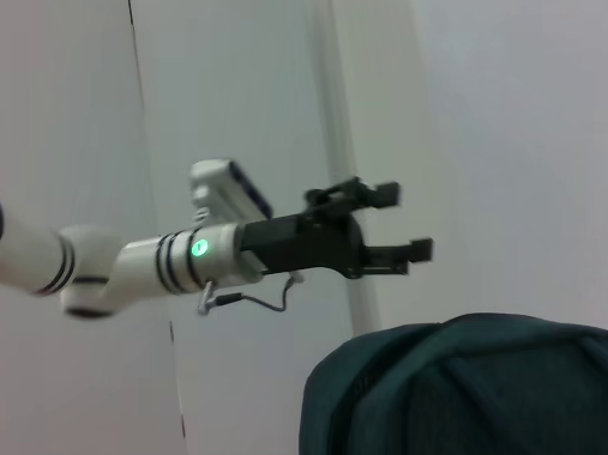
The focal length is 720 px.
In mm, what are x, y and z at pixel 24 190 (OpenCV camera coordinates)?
(-568, -75, 1468)

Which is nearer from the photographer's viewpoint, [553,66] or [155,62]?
[553,66]

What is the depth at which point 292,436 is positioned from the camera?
4.698 feet

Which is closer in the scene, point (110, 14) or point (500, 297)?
point (500, 297)

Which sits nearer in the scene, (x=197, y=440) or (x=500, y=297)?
(x=500, y=297)

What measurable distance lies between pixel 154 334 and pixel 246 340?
19.0 cm

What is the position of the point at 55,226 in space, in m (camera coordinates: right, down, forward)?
(-0.504, -0.001, 1.467)

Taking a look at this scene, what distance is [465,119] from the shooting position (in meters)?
0.981

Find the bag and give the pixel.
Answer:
(480, 408)

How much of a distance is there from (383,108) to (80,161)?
653 mm

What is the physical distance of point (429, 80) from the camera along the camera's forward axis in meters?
1.056

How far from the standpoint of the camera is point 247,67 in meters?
1.512

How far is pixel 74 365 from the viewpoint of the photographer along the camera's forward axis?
144.0cm

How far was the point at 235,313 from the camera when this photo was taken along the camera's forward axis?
4.797ft

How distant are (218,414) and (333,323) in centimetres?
28.9

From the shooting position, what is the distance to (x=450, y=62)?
1001 millimetres

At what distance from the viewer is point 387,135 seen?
47.65 inches

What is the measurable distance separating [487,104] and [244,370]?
767 millimetres
